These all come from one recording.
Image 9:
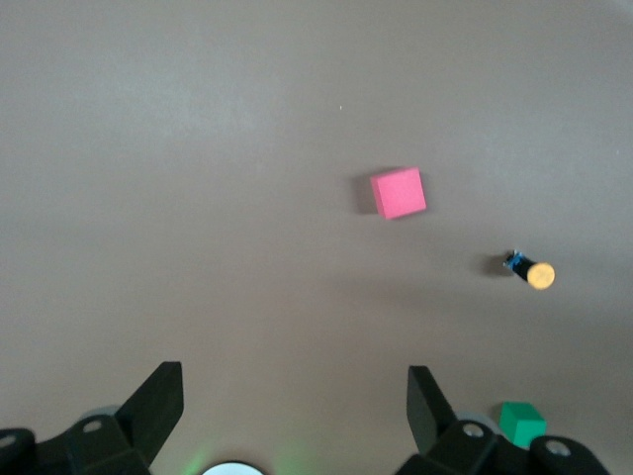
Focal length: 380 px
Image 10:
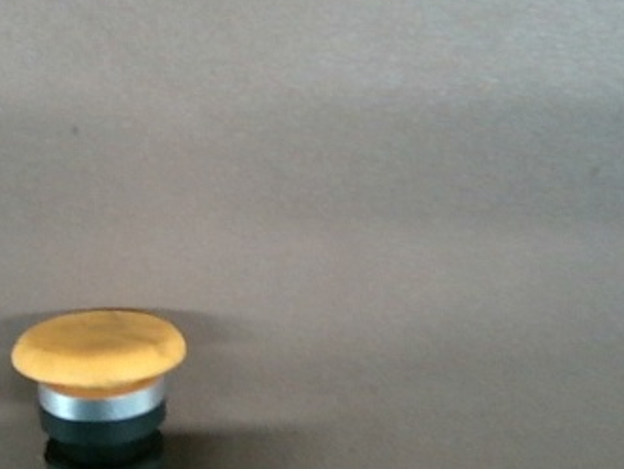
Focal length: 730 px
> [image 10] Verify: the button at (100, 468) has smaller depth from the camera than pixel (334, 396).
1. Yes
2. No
1.
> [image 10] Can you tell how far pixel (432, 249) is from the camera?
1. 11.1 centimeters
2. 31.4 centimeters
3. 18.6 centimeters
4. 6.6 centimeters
3.
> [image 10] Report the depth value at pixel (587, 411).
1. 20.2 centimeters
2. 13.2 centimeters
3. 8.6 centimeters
1.
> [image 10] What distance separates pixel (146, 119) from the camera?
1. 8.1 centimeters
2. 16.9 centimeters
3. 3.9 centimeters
2.
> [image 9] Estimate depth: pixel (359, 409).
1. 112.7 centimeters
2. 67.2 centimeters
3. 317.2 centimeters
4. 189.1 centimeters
2.
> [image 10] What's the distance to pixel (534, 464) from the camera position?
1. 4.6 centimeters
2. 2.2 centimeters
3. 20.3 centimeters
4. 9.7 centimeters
3.
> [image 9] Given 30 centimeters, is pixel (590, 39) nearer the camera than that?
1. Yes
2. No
2.
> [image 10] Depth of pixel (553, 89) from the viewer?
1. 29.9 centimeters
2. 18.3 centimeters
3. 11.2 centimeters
2.
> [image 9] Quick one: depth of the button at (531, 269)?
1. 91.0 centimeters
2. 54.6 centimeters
2.
